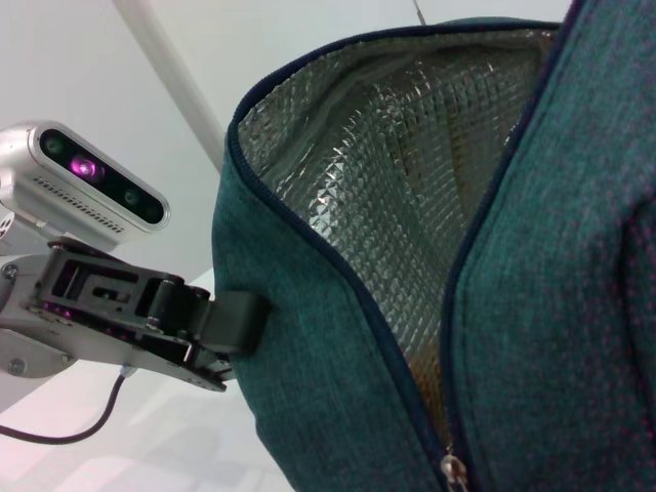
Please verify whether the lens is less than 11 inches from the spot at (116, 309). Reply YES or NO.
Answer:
YES
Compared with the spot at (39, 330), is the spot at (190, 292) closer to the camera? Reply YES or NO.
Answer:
YES
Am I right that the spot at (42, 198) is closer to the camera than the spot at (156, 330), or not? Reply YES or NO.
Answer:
NO
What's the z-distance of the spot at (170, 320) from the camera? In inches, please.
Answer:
~6.3 inches
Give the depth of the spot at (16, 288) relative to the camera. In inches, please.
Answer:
~8.4 inches
